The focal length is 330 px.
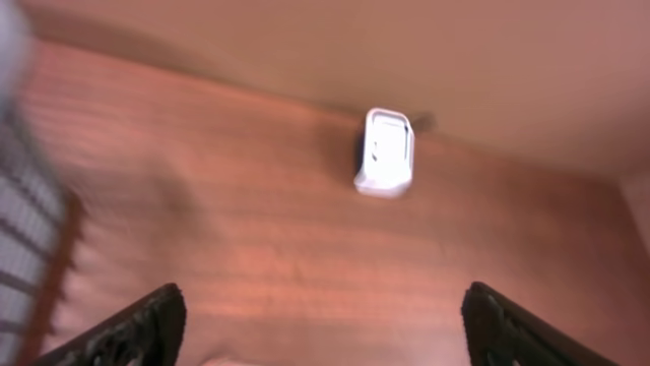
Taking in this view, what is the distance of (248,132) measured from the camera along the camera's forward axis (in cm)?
56.9

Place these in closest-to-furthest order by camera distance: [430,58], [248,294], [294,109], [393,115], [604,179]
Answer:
[248,294] < [430,58] < [393,115] < [294,109] < [604,179]

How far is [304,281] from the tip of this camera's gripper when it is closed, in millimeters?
418

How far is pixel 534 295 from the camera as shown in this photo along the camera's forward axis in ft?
2.10

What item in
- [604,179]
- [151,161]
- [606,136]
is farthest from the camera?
[604,179]

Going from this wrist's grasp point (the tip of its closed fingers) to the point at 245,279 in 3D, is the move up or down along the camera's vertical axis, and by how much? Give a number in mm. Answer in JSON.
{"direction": "down", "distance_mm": 101}

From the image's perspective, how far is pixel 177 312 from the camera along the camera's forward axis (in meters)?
0.09

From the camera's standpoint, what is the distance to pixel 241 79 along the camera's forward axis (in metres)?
0.59

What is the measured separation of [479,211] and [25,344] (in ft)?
2.41

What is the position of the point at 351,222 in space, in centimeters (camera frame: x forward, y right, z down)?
(56.7, 4.5, 6.5)

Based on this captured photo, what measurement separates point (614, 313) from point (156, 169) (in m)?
0.94

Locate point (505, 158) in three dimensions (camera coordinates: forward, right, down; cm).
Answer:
(78.1, 42.8, -6.2)

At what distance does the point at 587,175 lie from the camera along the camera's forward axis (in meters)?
0.86

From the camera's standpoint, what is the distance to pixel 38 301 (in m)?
0.38

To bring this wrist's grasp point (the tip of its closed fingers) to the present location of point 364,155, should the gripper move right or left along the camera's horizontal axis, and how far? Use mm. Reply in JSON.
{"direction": "right", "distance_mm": 65}

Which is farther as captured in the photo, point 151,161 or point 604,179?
point 604,179

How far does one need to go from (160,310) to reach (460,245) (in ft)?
2.06

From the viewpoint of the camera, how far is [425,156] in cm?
69.1

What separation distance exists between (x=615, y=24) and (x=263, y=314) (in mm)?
643

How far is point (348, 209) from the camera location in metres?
0.57

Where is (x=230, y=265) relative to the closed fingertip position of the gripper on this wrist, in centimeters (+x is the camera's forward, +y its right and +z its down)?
(37.4, -13.5, 8.3)

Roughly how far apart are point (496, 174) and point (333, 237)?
1.444ft

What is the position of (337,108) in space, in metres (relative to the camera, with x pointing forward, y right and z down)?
(0.653, 0.024, -0.150)

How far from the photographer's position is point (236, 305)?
17.74 inches

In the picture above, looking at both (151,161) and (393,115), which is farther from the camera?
(393,115)

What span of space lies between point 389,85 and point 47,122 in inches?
20.99
